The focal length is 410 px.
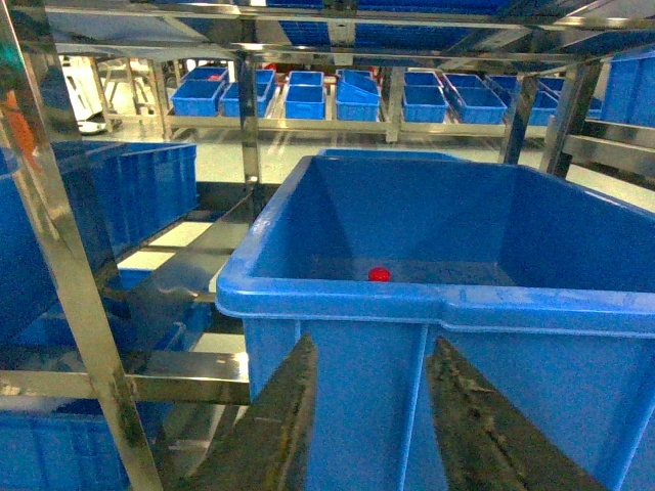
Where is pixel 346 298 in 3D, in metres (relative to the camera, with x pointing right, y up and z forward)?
(0.005, -0.022, 0.205)

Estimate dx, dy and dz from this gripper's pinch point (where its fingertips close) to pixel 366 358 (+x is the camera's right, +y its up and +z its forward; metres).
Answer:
(0.008, -0.035, 0.125)

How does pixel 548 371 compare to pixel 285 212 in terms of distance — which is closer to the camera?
pixel 548 371

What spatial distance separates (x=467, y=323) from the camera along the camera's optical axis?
0.662ft

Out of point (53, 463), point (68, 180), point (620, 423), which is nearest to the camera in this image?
point (620, 423)

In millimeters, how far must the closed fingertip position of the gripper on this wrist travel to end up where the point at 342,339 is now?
123

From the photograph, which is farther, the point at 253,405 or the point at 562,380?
the point at 562,380

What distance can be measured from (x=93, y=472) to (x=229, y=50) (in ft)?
2.640

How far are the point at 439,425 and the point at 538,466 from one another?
28 millimetres

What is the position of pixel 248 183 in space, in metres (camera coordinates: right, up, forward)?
(-0.228, 0.184, 1.071)

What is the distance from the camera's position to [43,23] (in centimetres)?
28.2

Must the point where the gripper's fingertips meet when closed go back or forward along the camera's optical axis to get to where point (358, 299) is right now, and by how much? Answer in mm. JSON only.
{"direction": "forward", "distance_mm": 104}

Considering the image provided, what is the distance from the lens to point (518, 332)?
21.4 centimetres

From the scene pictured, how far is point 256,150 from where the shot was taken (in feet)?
3.405

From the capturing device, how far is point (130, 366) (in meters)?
0.418

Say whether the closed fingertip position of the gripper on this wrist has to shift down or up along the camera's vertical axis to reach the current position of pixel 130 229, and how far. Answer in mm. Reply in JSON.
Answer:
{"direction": "up", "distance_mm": 66}

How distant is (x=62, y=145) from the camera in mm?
306

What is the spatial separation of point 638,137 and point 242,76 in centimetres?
85.5

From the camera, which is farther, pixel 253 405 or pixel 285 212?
pixel 285 212

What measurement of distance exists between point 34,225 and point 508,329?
1.147 feet

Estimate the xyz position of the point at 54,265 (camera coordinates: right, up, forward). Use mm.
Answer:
(-233, -9, 339)

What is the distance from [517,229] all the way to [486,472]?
0.630m

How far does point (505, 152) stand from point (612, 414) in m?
0.896

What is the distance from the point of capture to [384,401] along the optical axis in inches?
9.43

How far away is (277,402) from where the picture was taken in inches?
2.89

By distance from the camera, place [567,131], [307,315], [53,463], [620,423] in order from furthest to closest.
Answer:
[567,131] > [53,463] > [620,423] > [307,315]

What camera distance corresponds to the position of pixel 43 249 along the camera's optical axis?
33.2 centimetres
